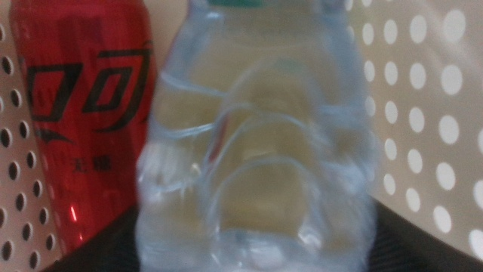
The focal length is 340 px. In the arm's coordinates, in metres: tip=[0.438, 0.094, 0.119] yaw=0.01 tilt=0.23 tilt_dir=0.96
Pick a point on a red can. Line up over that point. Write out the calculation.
Red can: at (79, 113)
Spot straight below the gripper: (238, 187)
Offset right in the image ≈ -0.073 m
Offset up in the image ≈ 0.036 m
Image right, in the arm's axes = (cos(yaw), sin(yaw)) = (cos(0.01), sin(0.01)) = (1.000, 0.010)
Image up, in the arm's axes = (-sin(yaw), cos(yaw)) = (-0.010, 1.000)
Move = offset right · image right + offset up · image up = -0.073 · (1.000, 0.010) + 0.036 · (-0.010, 1.000) = (-0.073, 0.035) m
Target = tip + move = (0.438, 0.094) + (-0.073, 0.035) = (0.365, 0.129) m
Length of the move = √((-0.073)² + 0.035²) = 0.081 m
Lined up before moving (within 0.02 m)? 0.081 ≥ 0.02, so no
